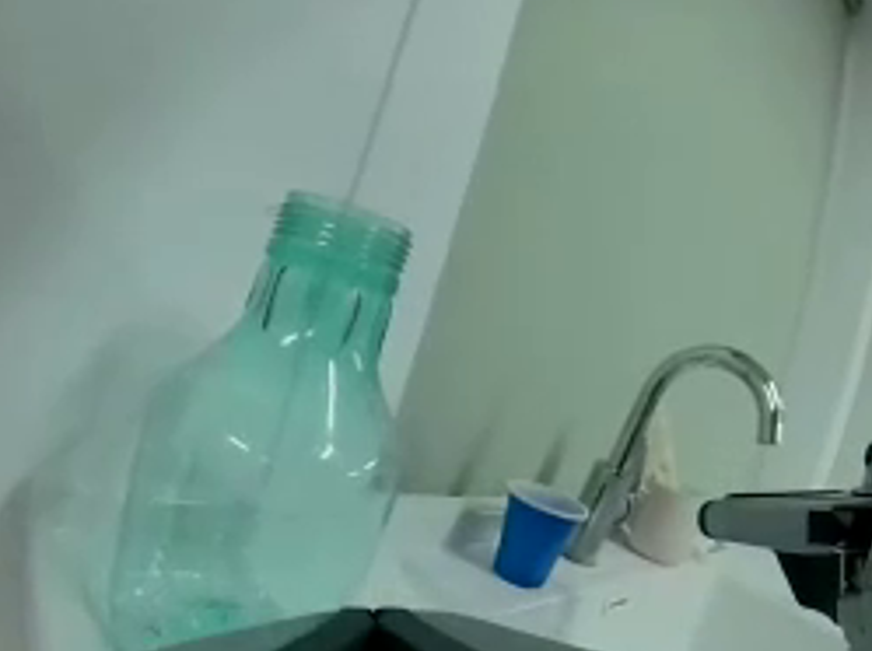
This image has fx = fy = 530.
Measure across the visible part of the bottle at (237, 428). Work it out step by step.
Actual size ≈ 11.3 cm
Edges: (147, 407), (392, 465)
Apparent size = √((392 - 147)² + (465 - 407)²) = 252 px
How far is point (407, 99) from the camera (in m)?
0.366
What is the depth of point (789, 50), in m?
1.020
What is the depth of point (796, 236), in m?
1.188
